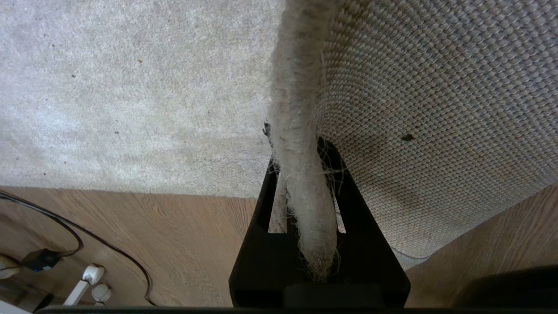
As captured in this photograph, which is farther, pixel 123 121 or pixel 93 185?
pixel 93 185

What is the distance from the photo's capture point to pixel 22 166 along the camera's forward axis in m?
0.48

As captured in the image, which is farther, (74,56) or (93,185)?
(93,185)

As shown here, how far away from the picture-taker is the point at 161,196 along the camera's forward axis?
459mm

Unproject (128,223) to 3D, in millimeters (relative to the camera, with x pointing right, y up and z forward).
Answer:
(-288, -120, 545)

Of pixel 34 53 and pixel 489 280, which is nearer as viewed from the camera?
pixel 34 53

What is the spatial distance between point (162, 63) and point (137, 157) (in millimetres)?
169

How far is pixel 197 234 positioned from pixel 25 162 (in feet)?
1.01

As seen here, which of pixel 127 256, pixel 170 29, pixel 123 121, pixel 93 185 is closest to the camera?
pixel 170 29

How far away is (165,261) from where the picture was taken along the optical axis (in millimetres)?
635

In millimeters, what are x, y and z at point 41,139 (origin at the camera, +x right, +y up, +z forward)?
(-353, 31, 422)

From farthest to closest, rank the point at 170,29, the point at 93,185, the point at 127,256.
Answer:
the point at 127,256, the point at 93,185, the point at 170,29

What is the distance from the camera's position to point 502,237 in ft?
1.23

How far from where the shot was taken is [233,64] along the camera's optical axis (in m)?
0.28

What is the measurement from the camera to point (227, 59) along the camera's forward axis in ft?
0.90

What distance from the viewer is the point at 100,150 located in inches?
16.16

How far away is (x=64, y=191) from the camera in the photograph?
1.687 ft

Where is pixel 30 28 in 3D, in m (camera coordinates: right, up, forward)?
(-0.257, 0.137, 0.294)

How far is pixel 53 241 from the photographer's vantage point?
0.69m

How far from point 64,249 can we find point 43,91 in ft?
1.75

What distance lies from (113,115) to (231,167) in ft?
0.52

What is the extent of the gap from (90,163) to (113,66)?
8.01 inches

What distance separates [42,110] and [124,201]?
0.611ft
